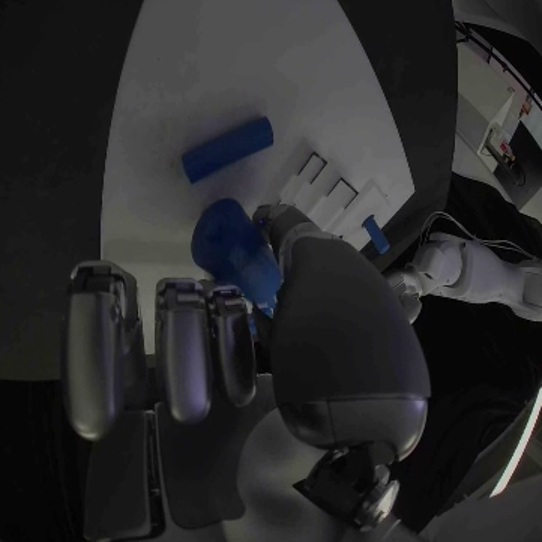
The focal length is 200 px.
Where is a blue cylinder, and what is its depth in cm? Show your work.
Position in the image: (224, 150)
Edges: (183, 170), (270, 127)
Apparent size = √((270 − 183)² + (170 − 127)²) = 97 px
Real size ≈ 5.2 cm
Depth = focal length × real size / apparent size = 200 × 5.2 / 97 = 10.7 cm
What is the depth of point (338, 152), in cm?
15.2
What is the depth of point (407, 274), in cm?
35.5
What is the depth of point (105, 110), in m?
0.070
